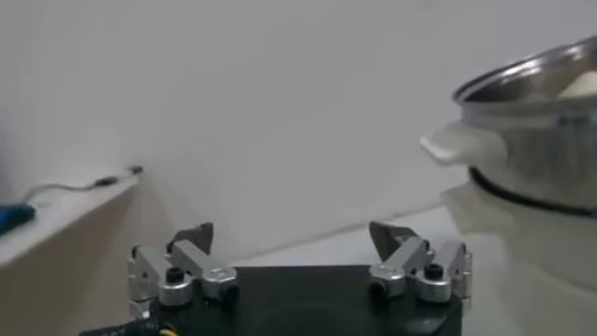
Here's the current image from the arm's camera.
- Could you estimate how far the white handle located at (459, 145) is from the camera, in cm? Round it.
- 28 centimeters
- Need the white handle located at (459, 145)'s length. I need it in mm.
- 67 millimeters
